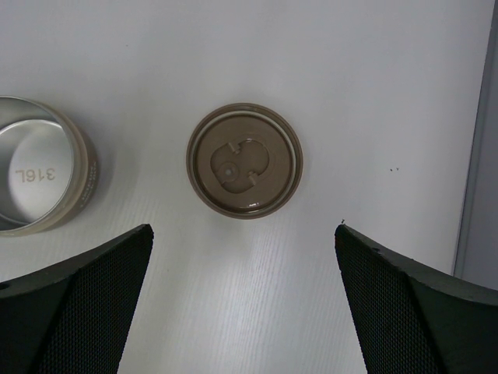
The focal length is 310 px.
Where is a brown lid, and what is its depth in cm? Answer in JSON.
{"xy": [244, 155], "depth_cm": 30.9}
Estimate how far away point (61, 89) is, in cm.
30.0
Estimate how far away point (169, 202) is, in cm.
30.4
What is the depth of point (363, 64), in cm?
34.5
